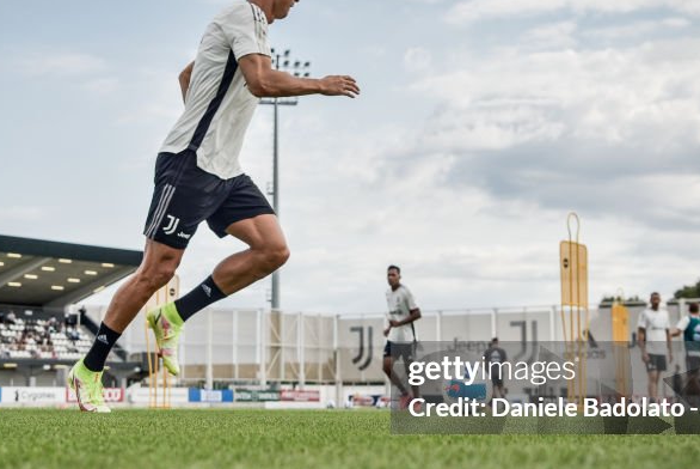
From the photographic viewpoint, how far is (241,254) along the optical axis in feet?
19.6

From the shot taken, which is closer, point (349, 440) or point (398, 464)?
point (398, 464)

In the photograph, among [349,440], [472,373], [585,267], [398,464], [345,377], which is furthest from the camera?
[345,377]

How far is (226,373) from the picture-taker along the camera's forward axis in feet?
176

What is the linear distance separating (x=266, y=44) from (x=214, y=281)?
1.57 metres

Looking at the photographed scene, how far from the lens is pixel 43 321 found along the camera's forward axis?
50.7m

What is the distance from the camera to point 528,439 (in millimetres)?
4521

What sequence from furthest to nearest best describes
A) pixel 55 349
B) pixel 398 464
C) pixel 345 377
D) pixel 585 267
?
pixel 345 377 → pixel 55 349 → pixel 585 267 → pixel 398 464

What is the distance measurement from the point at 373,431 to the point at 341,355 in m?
54.3

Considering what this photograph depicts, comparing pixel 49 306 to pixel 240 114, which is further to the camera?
pixel 49 306

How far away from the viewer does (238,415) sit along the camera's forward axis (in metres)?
10.1

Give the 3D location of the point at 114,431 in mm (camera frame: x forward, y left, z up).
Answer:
(5190, 1342, -1119)

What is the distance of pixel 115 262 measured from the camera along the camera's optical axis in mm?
47124

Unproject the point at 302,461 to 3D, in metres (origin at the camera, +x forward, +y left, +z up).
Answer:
(3.09, 0.16, -0.75)

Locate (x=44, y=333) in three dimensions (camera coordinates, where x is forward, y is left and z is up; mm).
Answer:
(49550, 16646, -5376)

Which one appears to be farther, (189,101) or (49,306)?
(49,306)

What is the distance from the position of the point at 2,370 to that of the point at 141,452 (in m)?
47.4

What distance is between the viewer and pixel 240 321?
2145 inches

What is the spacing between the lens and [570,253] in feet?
55.7

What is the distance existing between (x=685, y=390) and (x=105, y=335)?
11.6ft

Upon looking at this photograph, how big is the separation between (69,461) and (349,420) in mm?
5338

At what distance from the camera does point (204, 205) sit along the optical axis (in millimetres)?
5602

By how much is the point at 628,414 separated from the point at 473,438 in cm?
116
